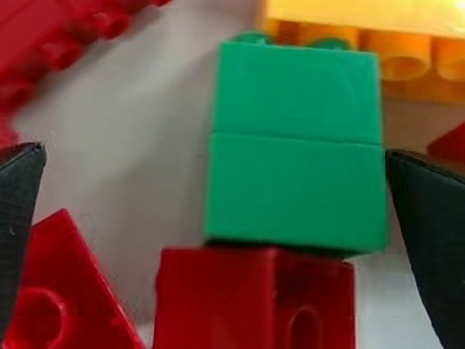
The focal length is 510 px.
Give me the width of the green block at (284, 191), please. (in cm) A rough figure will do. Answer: ~2 centimetres
